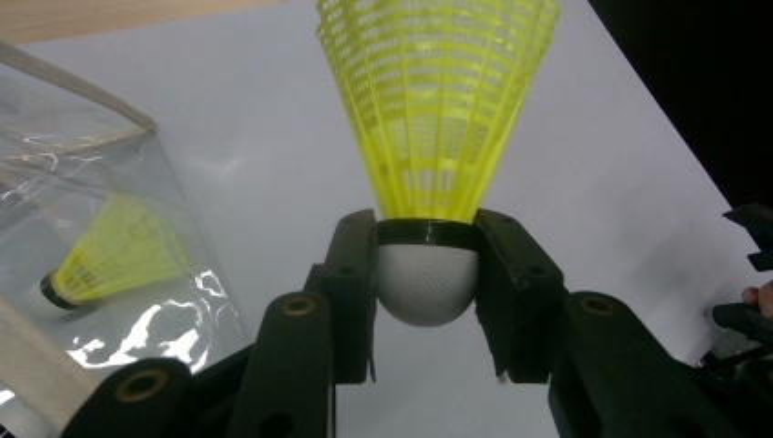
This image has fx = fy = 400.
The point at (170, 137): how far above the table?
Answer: 0.0 inches
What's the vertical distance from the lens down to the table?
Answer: 12.0 inches
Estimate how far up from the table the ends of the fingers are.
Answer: 8.0 inches
